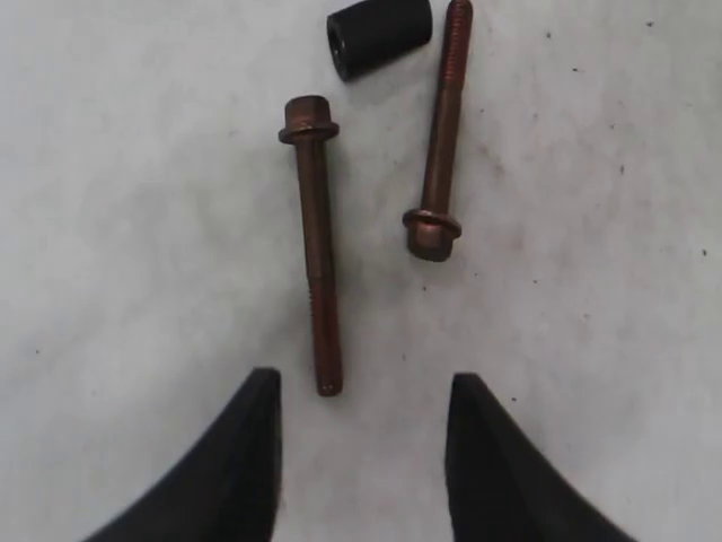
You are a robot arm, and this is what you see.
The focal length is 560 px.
1. What depth does the camera see the loose black sleeve at (379, 34) at?
15.0 cm from the camera.
2. What's the as-the-crow-flies distance from the rusty bolt at (316, 243) to the loose black sleeve at (379, 34)?
Roughly 5.9 cm.
3. Which of the surface at (696, 154) or the surface at (17, 272) is the shorter distance from the camera?
The surface at (17, 272).
4. How distant is the surface at (696, 154) from the surface at (213, 25)?
Around 15.0 cm.
5. Depth to the rusty bolt at (316, 243), please.
14.8 cm, roughly.
6. How much distance separates the camera from the surface at (213, 25)?
The surface at (213, 25) sits about 15.8 cm away.
7. Camera-to-surface at (472, 291) range?
About 16.2 cm from the camera.
